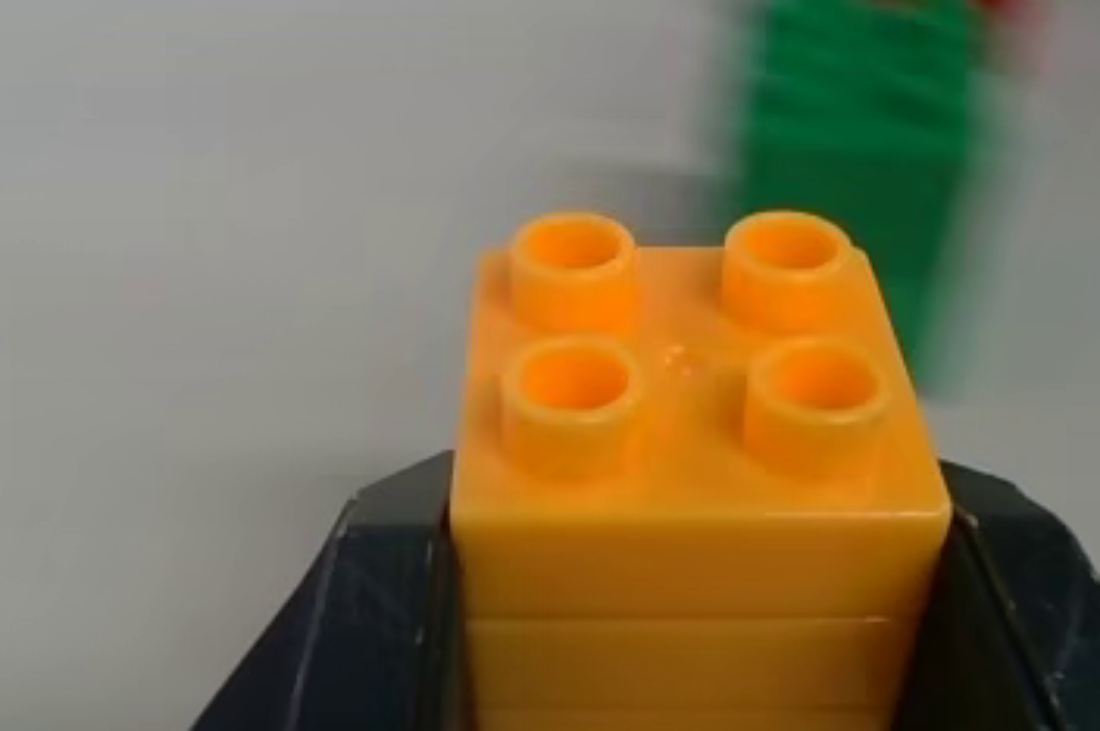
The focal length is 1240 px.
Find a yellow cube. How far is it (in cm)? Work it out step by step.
Location: (692, 523)
Opposite edges: (457, 531), (945, 531)
Apparent span = 945 − 457 = 488 px
Actual span ≈ 3.1 cm
Depth = focal length × actual span / apparent span = 1240 × 3.1 / 488 = 7.9 cm
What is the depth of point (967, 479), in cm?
8.4
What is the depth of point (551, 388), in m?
0.083
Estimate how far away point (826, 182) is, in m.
0.143
